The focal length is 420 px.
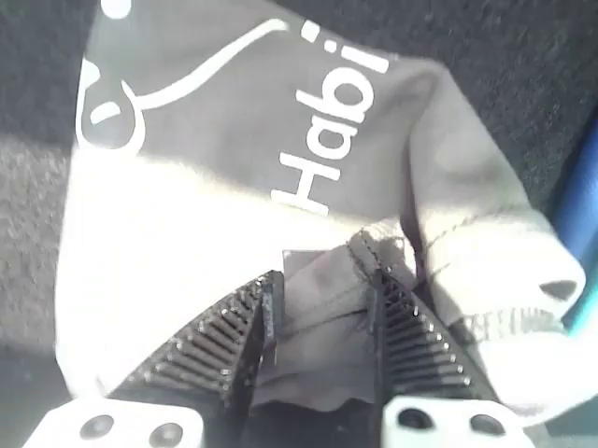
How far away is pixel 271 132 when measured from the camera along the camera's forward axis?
6.00 inches

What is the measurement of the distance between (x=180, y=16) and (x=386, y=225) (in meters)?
0.10

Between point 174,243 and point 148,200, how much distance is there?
0.059 ft

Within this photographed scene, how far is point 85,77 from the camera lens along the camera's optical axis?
0.14m

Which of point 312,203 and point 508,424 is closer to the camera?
point 508,424

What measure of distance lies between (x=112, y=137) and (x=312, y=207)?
0.245ft

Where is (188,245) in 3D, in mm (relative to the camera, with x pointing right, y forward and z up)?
(-39, 155, -10)

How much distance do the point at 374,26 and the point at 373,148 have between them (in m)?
0.04

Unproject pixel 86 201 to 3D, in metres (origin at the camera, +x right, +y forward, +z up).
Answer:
(-0.074, 0.153, 0.006)

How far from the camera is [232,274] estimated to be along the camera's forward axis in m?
0.16

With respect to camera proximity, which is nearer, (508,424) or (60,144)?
(508,424)

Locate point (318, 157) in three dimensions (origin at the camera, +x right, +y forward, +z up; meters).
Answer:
(0.009, 0.155, 0.022)

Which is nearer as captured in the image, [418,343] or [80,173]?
[418,343]

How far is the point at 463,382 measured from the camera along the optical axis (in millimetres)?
92

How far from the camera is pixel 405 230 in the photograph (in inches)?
6.28

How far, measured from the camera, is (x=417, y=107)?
5.98 inches

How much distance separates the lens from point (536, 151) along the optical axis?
0.517 feet

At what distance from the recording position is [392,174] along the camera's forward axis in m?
0.16

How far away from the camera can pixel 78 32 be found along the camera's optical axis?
0.492 ft

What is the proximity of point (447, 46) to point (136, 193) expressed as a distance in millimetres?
121

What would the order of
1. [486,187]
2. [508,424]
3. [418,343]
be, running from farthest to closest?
[486,187] → [418,343] → [508,424]

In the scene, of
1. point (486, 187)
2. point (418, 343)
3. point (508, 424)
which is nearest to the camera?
point (508, 424)

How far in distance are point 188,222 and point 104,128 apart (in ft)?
0.14
